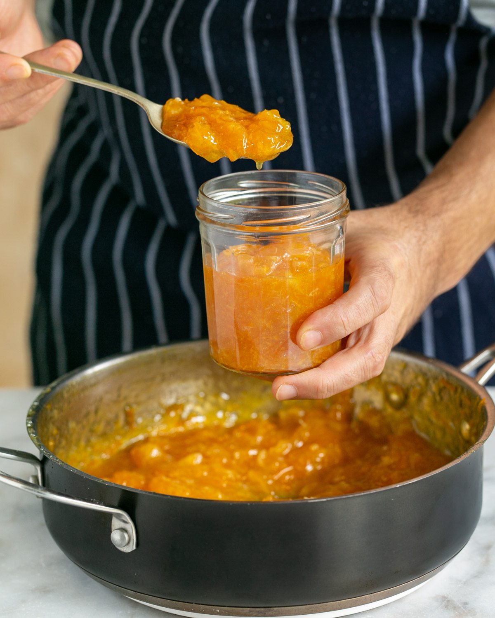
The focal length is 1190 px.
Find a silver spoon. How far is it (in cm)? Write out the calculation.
Location: (114, 90)
Endpoints: (27, 60), (188, 146)
Size in pixels = sqrt((188 - 27)^2 + (146 - 60)^2) = 183 px
True size: about 10.4 cm
Distance from the camera = focal length * true size / size in pixels = 1190 * 10.4 / 183 = 67.6 cm
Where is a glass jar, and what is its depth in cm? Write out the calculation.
Location: (270, 264)
Endpoints: (257, 374), (281, 170)
Size in pixels = sqrt((281 - 257)^2 + (374 - 170)^2) = 205 px
True size: about 11.1 cm
Distance from the camera = focal length * true size / size in pixels = 1190 * 11.1 / 205 = 64.4 cm
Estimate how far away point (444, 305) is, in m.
0.915
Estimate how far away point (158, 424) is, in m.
0.832
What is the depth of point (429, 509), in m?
0.611
